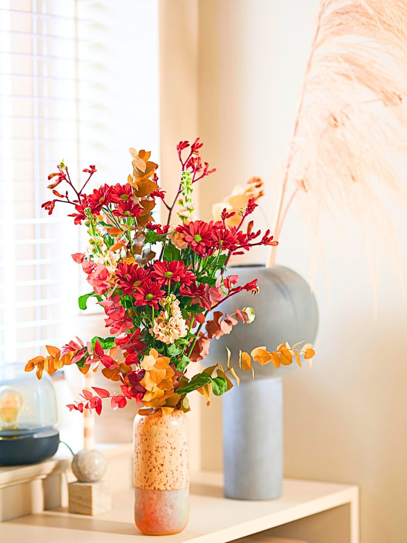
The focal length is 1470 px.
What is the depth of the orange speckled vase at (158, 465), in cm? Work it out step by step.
Endpoints: (160, 412), (160, 535)
True span ~ 25.4 cm
Apparent span = 535 - 412 = 123 px
Distance from the camera = focal length * true span / apparent span = 1470 * 25.4 / 123 = 303.6 cm
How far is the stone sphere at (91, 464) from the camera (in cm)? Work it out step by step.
Endpoints: (71, 465), (106, 465)
True span ~ 7.7 cm
Apparent span = 106 - 71 = 35 px
Distance from the camera = focal length * true span / apparent span = 1470 * 7.7 / 35 = 323.4 cm
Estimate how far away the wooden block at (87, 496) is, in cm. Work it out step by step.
Endpoints: (68, 498), (111, 498)
True span ~ 9.6 cm
Apparent span = 111 - 68 = 43 px
Distance from the camera = focal length * true span / apparent span = 1470 * 9.6 / 43 = 328.2 cm
